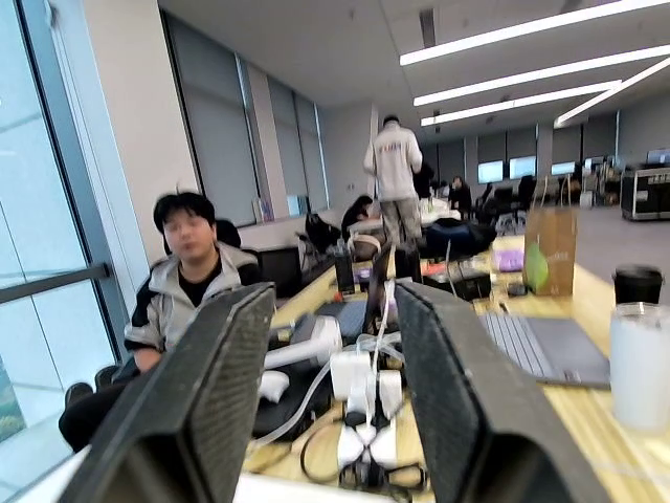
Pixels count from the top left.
Q1. i need the depth for the surface at column 223, row 445
A1. 2.5 in

Q2. Could you estimate how far the surface at column 638, row 390 is from the camera?
A2. 18.7 in

Q3. Which one is farther, camera-wise: the surface at column 93, row 154 or the surface at column 314, row 365?
A3. the surface at column 93, row 154

Q4. How far into the scene is the surface at column 423, row 310, counting from the camera?
A4. 3.0 in

